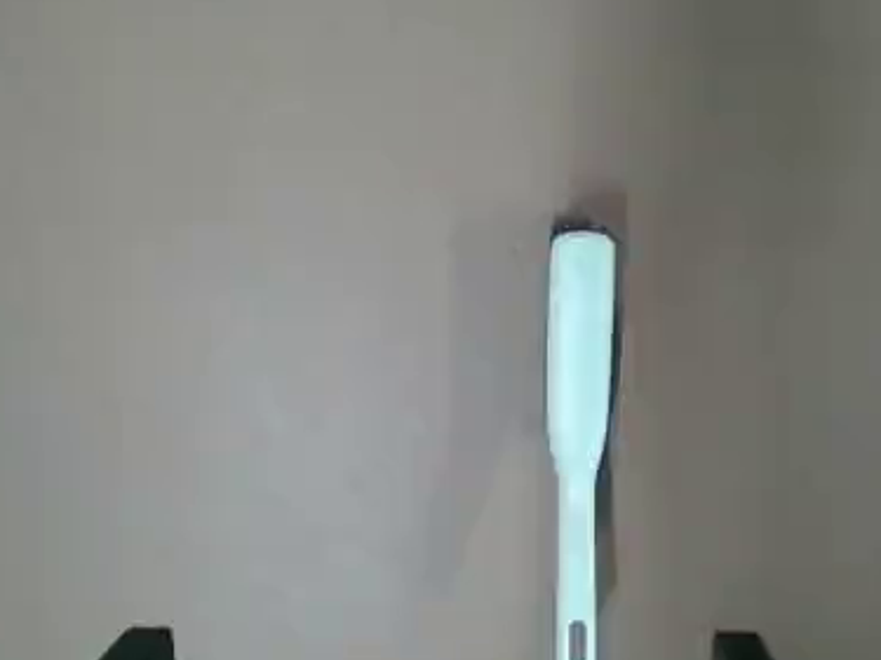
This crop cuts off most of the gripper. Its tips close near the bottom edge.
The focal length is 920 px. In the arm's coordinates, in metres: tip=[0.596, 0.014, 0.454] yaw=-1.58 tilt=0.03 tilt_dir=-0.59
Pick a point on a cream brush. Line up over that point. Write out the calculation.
Cream brush: pixel (581, 386)
Going straight down, the gripper lands at: (485, 358)
Offset right in the image ~ 0.059 m
Offset up in the image ~ -0.010 m
Image right, in the arm's axes = (cos(yaw), sin(yaw)) = (cos(-1.58), sin(-1.58)) = (-0.009, -1.000)
Image up, in the arm's axes = (-sin(yaw), cos(yaw)) = (1.000, -0.009)
Move = offset right * image right + offset up * image up = 0.059 * (-0.009, -1.000) + (-0.010) * (1.000, -0.009) = (-0.011, -0.059) m
Goal = tip + move = (0.596, 0.014) + (-0.011, -0.059) = (0.585, -0.045) m
Distance to move = sqrt((-0.011)**2 + (-0.059)**2) = 0.060 m
Lined up to begin with (within 0.02 m)? 0.060 >= 0.02, so no
